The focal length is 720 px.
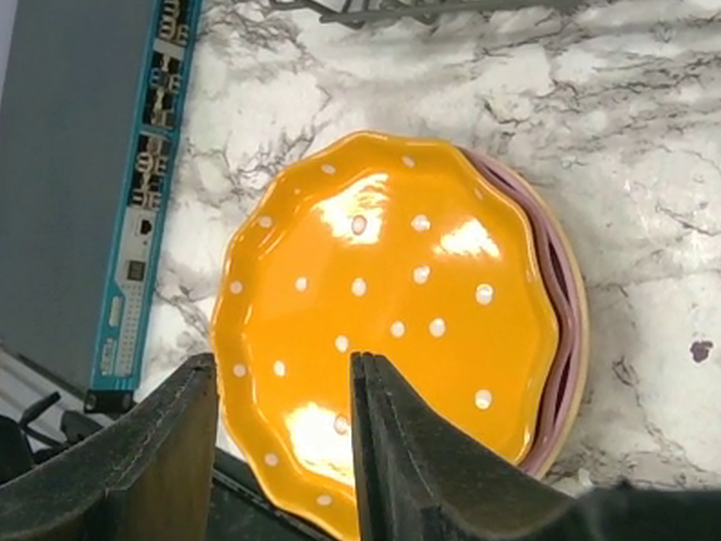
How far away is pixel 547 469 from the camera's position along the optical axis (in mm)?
308

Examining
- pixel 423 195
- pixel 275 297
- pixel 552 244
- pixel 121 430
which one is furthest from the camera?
pixel 275 297

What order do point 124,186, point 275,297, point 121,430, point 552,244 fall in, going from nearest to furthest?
point 121,430
point 552,244
point 275,297
point 124,186

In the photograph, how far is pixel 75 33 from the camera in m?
0.636

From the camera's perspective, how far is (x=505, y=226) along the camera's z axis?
313 millimetres

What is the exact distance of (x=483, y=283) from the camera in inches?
12.77

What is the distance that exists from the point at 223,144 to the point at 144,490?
474 mm

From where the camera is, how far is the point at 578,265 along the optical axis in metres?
0.341

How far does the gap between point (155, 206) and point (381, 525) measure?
50.1 centimetres

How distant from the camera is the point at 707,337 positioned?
0.301 meters

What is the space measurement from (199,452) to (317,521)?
24.1cm

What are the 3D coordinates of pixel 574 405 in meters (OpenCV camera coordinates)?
(0.088, 0.056, 0.301)

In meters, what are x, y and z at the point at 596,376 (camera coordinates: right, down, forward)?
(0.107, 0.048, 0.330)

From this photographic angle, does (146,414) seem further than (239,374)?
No

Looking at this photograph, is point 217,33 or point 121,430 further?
point 217,33

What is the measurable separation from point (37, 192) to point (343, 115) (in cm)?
35.7

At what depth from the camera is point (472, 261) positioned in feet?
1.077

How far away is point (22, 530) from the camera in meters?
0.060

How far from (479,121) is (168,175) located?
0.290 metres

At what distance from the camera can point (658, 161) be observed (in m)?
0.322

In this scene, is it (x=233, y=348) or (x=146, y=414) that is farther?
(x=233, y=348)

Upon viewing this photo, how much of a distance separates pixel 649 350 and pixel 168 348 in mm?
368

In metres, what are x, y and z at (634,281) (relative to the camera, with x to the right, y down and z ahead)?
(0.121, 0.005, 0.324)
